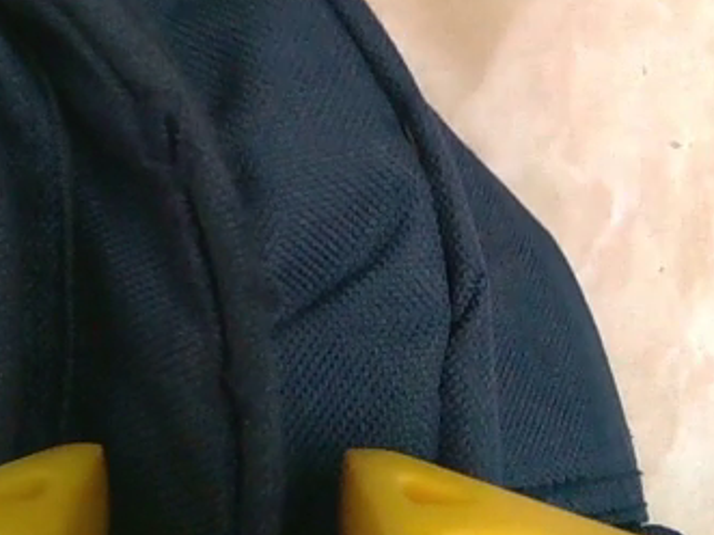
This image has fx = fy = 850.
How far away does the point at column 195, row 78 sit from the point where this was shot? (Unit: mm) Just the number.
103
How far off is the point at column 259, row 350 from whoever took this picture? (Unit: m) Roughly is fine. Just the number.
0.09
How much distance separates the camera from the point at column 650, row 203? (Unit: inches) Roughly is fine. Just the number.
7
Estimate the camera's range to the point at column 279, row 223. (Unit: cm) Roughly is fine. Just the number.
10
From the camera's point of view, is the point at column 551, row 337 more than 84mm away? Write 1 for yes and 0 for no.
1
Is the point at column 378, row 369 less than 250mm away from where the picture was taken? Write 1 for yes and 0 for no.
1
